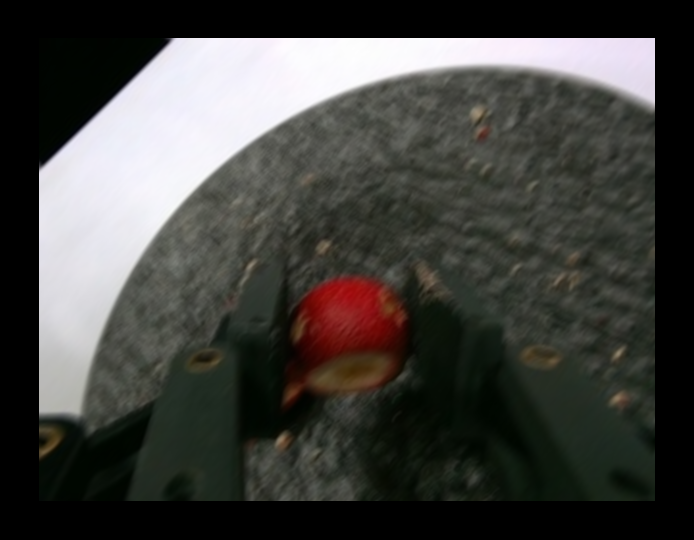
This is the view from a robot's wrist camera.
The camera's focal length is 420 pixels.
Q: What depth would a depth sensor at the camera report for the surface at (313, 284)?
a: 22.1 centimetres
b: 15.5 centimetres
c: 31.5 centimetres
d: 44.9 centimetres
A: b
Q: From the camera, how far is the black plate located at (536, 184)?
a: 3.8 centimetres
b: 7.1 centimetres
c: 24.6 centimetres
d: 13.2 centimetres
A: d
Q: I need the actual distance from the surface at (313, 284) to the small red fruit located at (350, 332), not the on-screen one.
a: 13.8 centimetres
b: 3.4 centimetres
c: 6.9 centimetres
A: c
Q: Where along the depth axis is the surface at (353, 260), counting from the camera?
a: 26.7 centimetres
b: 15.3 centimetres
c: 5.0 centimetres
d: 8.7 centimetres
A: b
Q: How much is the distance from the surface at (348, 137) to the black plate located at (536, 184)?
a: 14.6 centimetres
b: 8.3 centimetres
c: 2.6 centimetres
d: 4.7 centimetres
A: b
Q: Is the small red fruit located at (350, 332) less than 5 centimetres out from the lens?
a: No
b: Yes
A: a
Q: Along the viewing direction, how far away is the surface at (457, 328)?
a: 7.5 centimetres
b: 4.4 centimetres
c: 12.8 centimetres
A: a
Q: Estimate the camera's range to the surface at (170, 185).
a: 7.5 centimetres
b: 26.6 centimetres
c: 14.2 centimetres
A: b
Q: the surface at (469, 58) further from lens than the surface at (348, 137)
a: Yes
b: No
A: a
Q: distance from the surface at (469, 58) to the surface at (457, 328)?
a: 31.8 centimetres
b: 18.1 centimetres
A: b
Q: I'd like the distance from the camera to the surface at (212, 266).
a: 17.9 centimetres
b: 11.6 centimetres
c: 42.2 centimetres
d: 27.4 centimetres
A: a
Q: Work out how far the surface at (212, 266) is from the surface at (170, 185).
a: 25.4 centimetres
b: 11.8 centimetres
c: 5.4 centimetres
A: b
